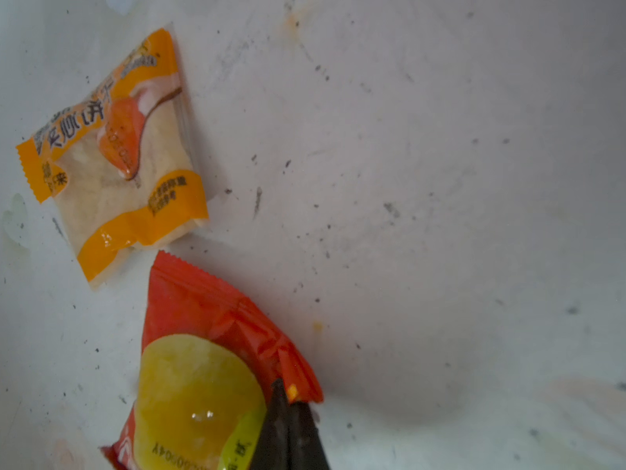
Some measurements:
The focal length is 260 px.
the orange-and-white sachet at x=114, y=159 camera distance	10.2 centimetres
range to the point at x=218, y=295	9.6 centimetres
the orange-and-white sachet at x=114, y=159 ↔ the red-orange packet at x=204, y=366 distance	8.5 centimetres
est. distance the point at x=218, y=295 to the point at x=450, y=146	9.0 centimetres
distance from camera to the point at x=385, y=366	9.2 centimetres
